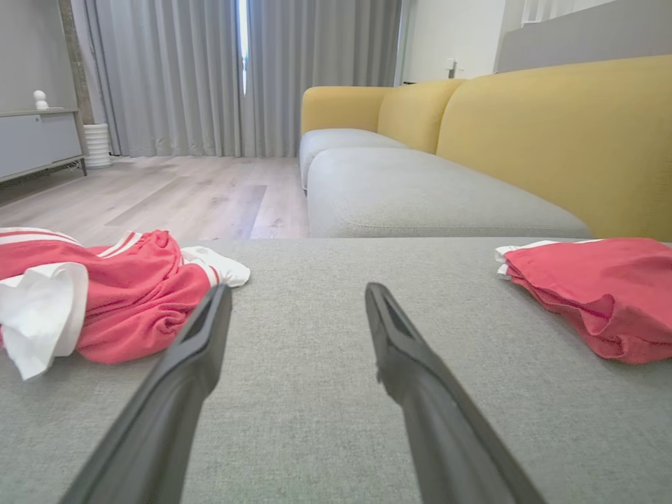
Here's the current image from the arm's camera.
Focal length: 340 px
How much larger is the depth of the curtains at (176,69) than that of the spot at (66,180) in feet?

3.1 ft

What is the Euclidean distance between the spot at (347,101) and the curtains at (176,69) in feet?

6.1 ft

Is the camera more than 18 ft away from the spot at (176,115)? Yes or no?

no

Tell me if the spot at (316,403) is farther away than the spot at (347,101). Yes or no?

no

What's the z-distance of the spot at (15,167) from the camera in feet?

5.9 ft

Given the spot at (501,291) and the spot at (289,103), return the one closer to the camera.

the spot at (501,291)

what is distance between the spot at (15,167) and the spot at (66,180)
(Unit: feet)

1.9 ft

